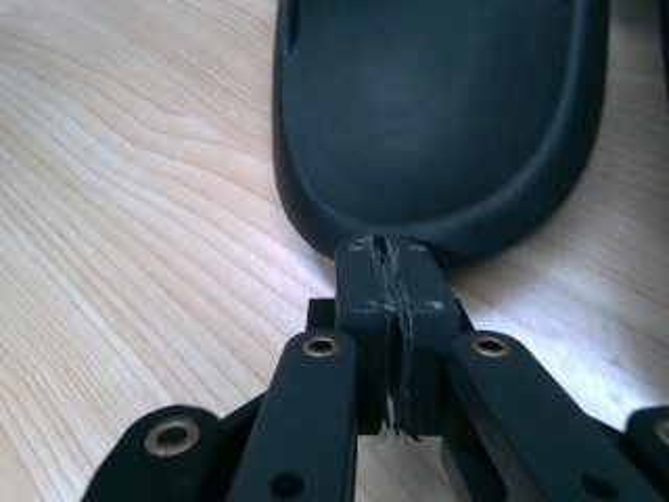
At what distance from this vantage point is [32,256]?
0.174 metres

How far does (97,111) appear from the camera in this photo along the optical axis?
0.666 ft

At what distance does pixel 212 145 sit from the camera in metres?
0.172

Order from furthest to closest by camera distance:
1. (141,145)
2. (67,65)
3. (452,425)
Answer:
(67,65)
(141,145)
(452,425)

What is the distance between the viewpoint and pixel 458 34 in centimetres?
14.1

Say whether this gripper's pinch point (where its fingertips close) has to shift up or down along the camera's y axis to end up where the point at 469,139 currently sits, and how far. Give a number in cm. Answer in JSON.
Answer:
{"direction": "up", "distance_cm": 3.5}

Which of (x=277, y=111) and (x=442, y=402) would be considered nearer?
(x=442, y=402)

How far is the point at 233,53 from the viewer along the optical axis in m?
0.193

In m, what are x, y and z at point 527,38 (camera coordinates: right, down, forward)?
(0.055, -0.060, 0.128)

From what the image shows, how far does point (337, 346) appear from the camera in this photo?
7.0 cm

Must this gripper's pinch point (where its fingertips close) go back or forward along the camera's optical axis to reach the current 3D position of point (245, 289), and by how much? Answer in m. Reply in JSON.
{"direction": "forward", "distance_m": 0.027}

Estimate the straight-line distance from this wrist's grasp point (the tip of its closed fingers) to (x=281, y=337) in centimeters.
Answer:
3.5

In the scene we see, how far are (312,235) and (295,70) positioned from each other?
0.073 m

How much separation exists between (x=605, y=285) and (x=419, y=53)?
89 millimetres

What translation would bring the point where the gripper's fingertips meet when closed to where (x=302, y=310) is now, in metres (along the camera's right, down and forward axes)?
(-0.020, 0.011, 0.018)

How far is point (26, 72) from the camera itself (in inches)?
9.38

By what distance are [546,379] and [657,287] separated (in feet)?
0.209

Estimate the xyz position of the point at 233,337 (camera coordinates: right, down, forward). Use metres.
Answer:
(-0.029, 0.025, 0.133)

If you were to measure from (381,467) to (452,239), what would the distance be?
0.055 metres

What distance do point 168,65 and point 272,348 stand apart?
0.144 metres

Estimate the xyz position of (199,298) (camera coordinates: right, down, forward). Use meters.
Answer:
(-0.042, 0.015, 0.143)

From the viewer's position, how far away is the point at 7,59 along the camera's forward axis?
0.250m

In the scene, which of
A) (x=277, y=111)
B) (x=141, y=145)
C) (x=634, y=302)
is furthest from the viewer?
(x=141, y=145)

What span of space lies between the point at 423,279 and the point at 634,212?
70 mm

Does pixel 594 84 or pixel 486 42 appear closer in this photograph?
pixel 594 84

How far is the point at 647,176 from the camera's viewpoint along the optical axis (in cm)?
11.7

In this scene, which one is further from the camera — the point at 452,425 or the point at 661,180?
the point at 661,180
